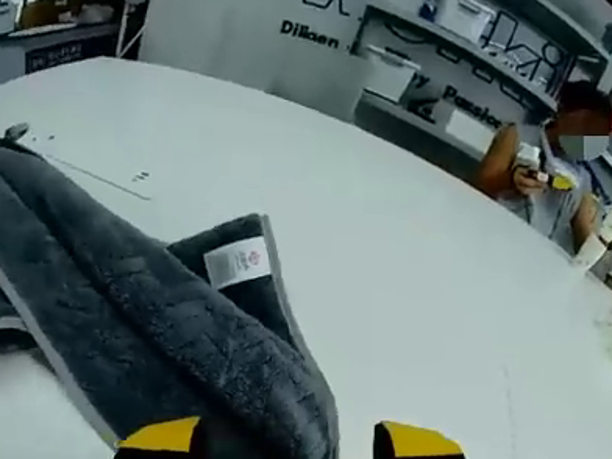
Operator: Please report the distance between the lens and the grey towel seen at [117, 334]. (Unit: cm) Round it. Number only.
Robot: 18
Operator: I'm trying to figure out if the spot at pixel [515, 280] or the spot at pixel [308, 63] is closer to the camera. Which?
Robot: spot at pixel [515, 280]
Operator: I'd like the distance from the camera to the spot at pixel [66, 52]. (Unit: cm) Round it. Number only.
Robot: 156
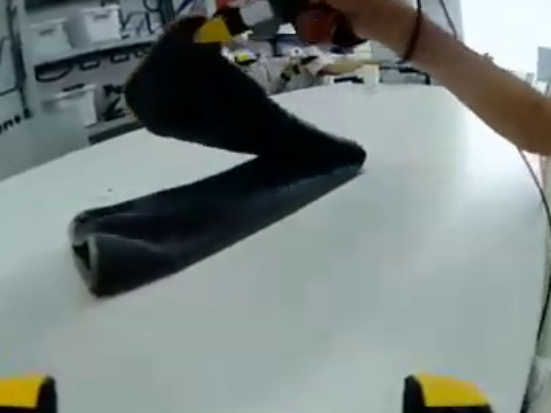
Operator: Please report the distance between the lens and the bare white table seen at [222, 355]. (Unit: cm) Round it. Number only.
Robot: 20
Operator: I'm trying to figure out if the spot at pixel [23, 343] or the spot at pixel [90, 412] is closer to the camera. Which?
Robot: spot at pixel [90, 412]
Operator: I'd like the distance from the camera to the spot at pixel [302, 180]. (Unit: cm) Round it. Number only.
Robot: 43
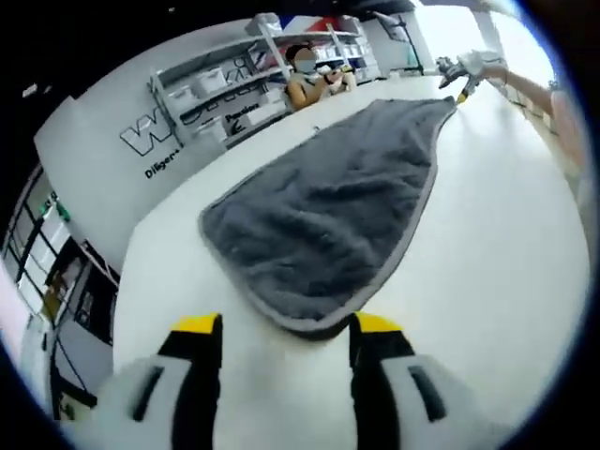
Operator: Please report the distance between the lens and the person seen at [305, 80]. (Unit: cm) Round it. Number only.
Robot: 145
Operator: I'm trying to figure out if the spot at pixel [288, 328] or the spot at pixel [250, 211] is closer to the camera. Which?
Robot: spot at pixel [288, 328]
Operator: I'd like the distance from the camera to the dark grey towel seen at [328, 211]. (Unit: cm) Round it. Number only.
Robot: 21
